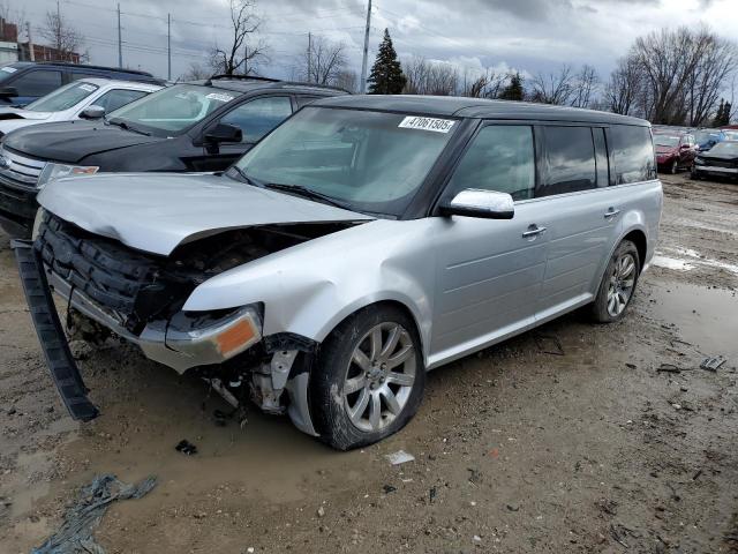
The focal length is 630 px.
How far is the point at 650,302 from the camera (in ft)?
21.7

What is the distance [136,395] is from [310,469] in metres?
1.24

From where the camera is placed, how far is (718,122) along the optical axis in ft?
250

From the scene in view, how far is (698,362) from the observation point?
504cm

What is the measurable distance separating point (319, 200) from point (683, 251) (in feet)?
25.6

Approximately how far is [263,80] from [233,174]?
3.66m

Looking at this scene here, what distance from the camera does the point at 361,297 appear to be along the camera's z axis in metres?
3.01

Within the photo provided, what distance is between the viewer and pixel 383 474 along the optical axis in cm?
317

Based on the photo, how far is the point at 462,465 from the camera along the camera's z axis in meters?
3.32

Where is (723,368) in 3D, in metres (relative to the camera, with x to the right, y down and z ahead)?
(2.78, 0.72, 4.96)

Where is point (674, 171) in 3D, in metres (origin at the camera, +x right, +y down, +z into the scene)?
(12.17, -4.21, 25.23)

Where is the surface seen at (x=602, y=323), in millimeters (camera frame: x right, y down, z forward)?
(2079, 416, 5633)

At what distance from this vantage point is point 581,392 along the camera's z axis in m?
4.32

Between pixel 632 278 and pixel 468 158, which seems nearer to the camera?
pixel 468 158

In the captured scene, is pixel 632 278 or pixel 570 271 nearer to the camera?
pixel 570 271

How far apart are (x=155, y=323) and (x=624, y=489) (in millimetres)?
2442

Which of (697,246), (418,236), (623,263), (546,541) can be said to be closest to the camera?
(546,541)

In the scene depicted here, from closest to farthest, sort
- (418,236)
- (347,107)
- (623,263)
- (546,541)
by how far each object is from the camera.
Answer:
1. (546,541)
2. (418,236)
3. (347,107)
4. (623,263)

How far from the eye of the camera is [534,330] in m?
5.42

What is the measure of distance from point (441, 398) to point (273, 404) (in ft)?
4.66

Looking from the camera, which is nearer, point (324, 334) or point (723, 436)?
point (324, 334)

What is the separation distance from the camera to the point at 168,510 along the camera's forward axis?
2795 mm

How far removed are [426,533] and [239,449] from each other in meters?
1.08
